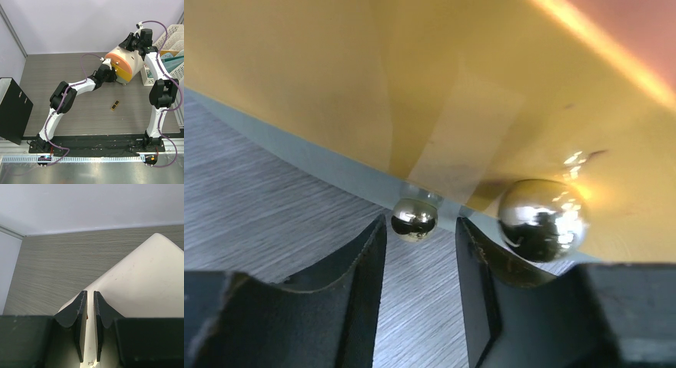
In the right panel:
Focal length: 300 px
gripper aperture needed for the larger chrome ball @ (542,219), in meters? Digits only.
0.021

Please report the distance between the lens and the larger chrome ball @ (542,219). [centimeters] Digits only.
7.2

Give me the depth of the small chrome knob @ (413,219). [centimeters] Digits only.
13.3

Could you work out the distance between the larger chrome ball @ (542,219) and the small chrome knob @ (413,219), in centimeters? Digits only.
7.0

